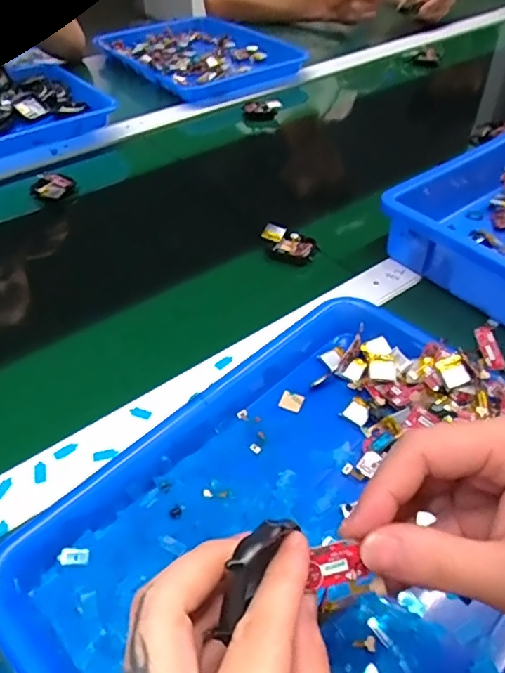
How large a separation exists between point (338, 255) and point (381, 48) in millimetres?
498

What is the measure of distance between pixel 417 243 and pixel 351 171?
1.03m

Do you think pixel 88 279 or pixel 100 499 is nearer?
pixel 100 499

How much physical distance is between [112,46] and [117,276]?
0.85 meters

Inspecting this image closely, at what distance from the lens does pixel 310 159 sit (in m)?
1.42

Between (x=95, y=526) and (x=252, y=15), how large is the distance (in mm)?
1030

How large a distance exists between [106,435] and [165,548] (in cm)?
9.9

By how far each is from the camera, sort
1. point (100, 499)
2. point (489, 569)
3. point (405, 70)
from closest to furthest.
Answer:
point (489, 569)
point (100, 499)
point (405, 70)

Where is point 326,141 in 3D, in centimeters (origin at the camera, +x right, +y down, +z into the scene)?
(19.2, -50.6, 141.9)

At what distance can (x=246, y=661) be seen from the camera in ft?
0.52

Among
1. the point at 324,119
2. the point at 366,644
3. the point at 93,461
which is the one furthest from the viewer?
the point at 324,119

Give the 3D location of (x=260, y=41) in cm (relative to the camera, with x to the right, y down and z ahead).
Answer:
(1.3, -48.7, 90.4)

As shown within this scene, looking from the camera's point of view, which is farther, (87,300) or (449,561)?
(87,300)

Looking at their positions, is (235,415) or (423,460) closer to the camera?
(423,460)

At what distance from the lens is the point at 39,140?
25.80 inches

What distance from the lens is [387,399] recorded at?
388 millimetres

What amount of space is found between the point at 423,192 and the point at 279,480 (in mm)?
394

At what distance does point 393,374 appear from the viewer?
398mm

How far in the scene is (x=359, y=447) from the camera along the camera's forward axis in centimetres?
37.0

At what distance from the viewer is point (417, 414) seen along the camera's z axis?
1.173 feet

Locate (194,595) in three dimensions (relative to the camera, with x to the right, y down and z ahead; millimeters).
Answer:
(-19, 83, 175)

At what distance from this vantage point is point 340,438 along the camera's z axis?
37.9 centimetres

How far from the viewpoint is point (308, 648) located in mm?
192
